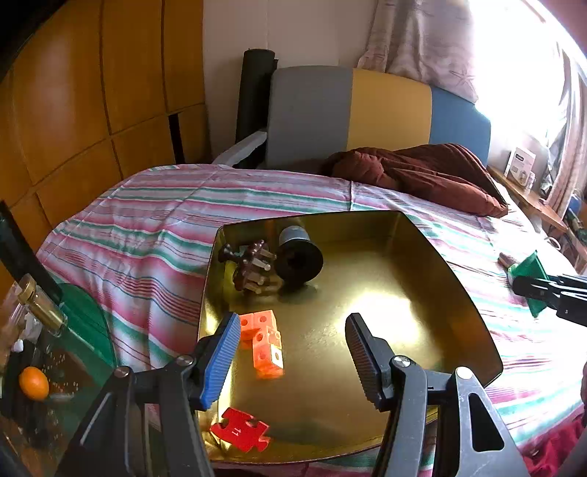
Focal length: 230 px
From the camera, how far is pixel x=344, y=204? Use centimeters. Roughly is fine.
about 42 centimeters
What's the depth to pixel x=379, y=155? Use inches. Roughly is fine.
about 25 inches
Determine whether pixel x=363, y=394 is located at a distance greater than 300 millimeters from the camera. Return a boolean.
false
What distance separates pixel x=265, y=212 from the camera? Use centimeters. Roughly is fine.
about 40 centimeters
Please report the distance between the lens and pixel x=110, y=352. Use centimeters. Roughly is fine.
about 19 centimeters
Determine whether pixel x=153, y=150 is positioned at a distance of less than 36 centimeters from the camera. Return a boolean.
false
